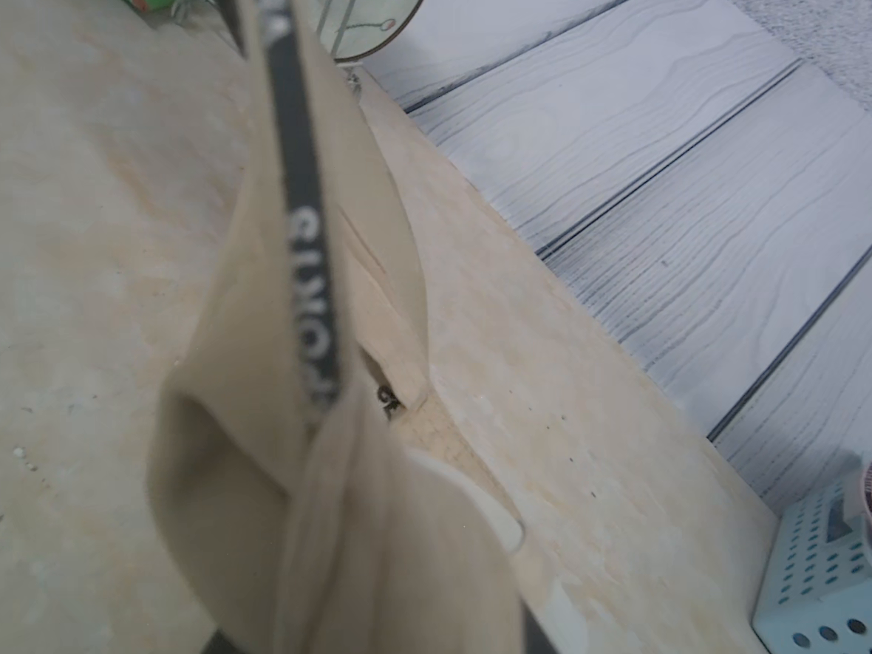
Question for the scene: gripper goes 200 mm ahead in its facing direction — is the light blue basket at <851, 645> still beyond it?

No.

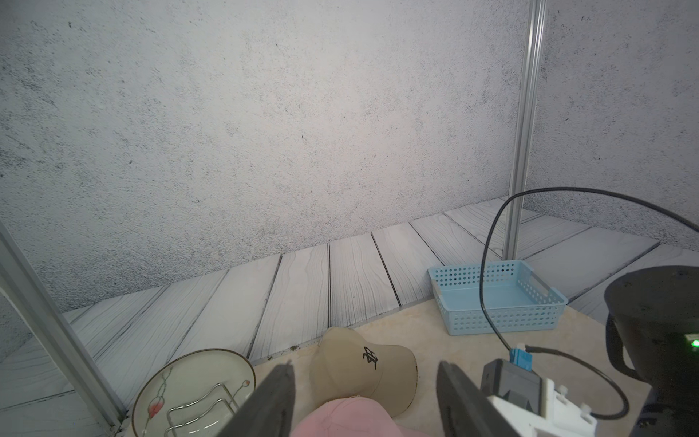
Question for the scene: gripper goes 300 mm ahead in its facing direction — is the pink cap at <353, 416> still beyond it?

No.

